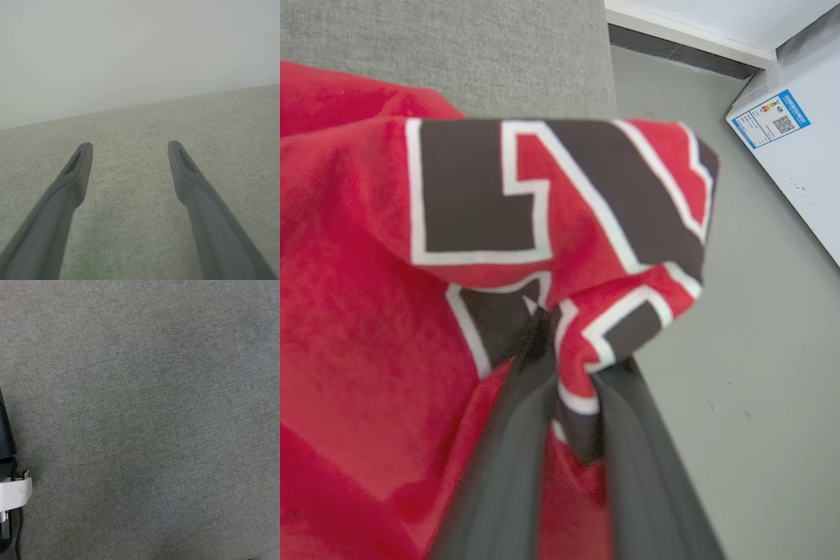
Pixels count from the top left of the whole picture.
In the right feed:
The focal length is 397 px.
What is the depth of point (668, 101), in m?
0.705
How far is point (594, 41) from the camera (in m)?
0.204
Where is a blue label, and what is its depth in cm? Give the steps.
Position in the image: (771, 117)
Edges: (738, 133), (799, 105)
Size in pixels = sqrt((799 - 738)^2 + (133 - 105)^2) = 67 px
Actual size ≈ 11.1 cm
Depth = focal length * actual size / size in pixels = 397 * 11.1 / 67 = 65.8 cm
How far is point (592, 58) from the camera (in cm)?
20.0
